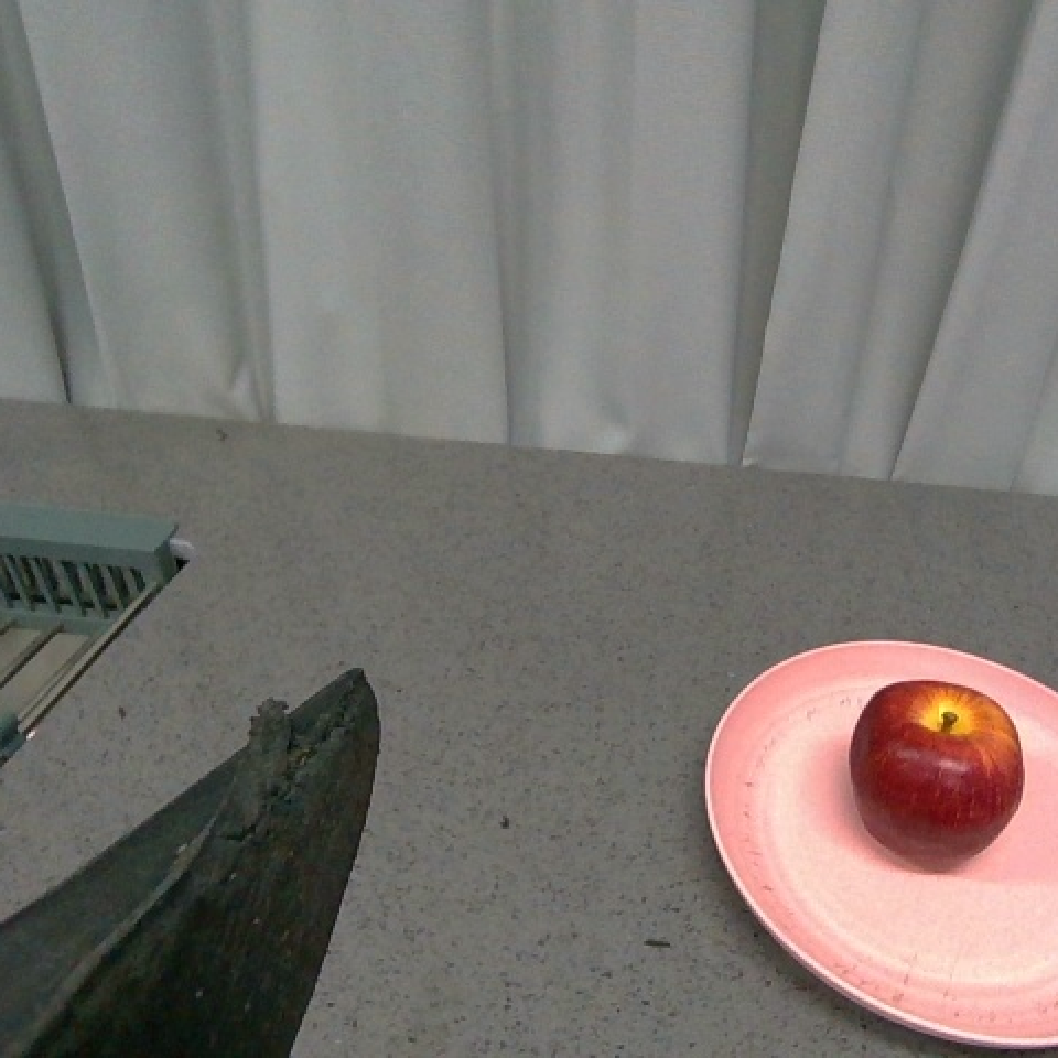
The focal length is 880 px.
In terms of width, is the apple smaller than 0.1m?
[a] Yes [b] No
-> a
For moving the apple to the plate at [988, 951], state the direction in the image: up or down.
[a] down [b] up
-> a
